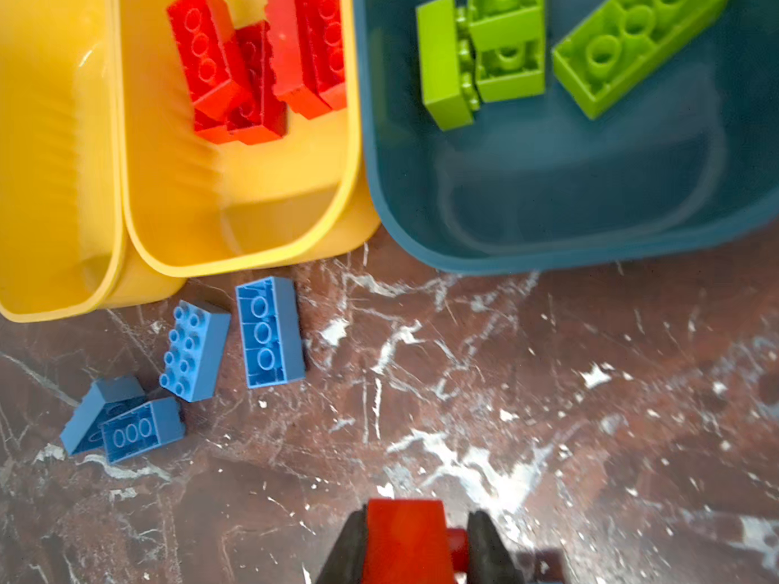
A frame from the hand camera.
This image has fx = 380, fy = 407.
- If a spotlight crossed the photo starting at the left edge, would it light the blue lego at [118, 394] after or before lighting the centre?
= before
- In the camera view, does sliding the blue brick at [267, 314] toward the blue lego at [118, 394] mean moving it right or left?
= left
